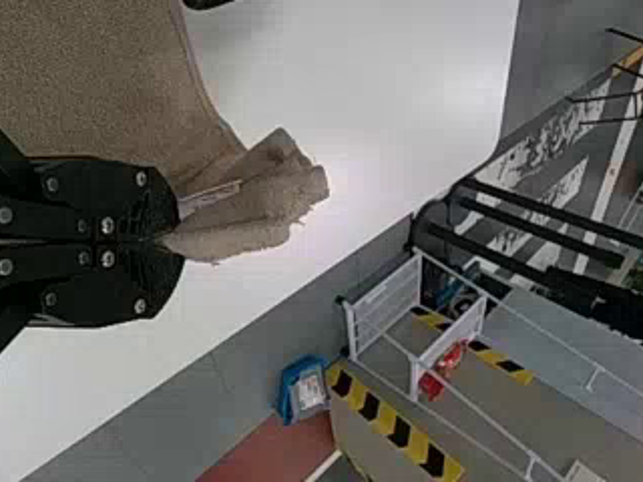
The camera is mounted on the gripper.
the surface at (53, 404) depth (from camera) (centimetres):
38
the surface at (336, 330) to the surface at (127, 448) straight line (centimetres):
105
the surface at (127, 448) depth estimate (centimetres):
159
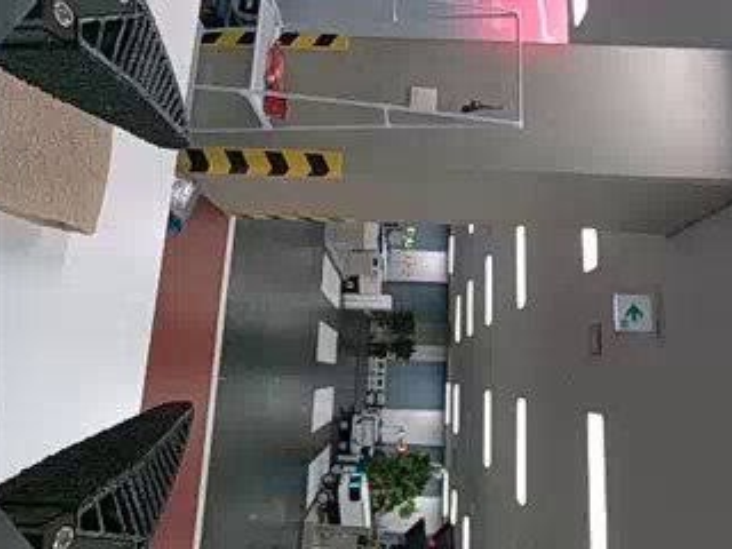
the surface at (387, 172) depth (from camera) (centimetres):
230
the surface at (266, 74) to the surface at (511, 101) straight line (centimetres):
112
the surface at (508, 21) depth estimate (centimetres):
243
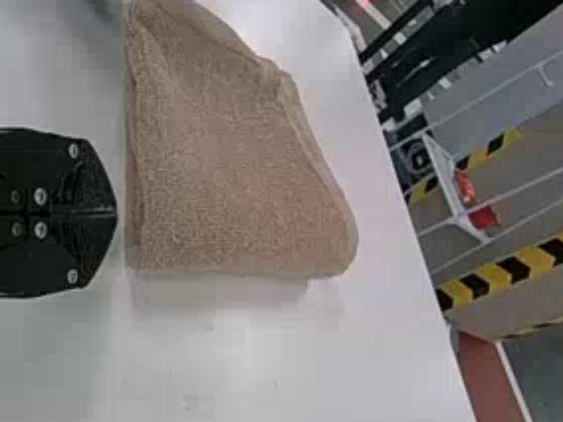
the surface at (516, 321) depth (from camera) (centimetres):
241
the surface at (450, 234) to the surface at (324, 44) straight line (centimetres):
177
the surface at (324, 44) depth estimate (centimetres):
67
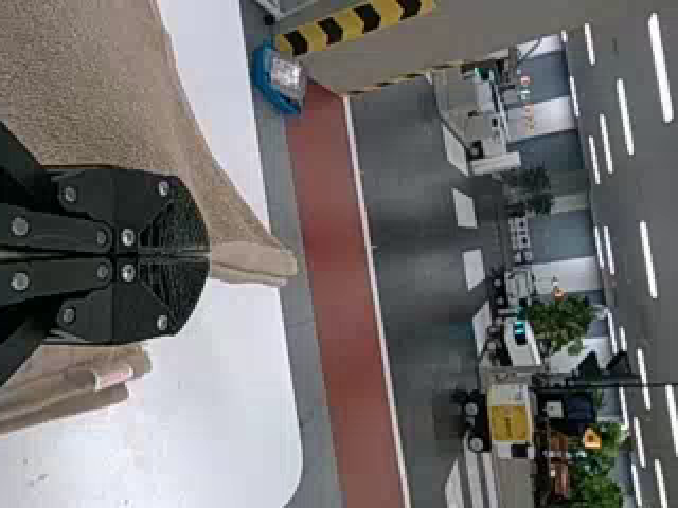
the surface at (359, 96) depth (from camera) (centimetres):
353
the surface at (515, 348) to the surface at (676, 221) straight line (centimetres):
270
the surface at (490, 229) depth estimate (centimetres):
977
